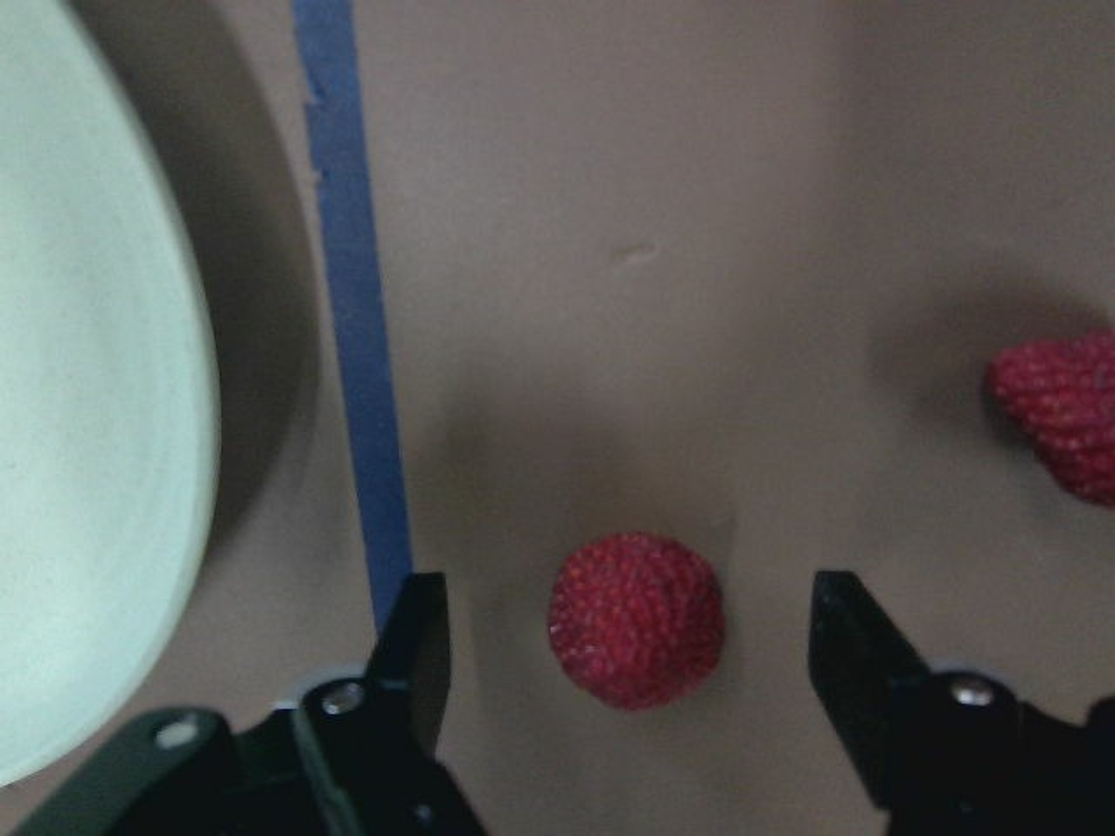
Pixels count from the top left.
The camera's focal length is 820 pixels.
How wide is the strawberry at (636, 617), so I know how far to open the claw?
3 centimeters.
